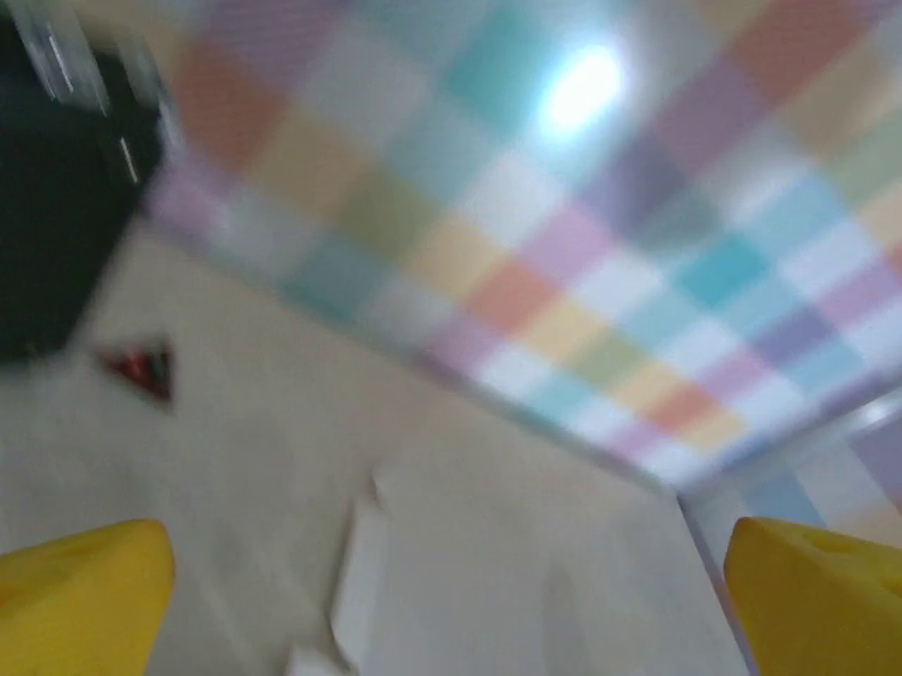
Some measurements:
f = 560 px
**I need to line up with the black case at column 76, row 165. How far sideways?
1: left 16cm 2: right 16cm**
1

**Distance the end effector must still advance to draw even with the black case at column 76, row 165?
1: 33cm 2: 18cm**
2

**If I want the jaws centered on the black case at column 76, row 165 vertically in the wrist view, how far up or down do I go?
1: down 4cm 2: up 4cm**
2

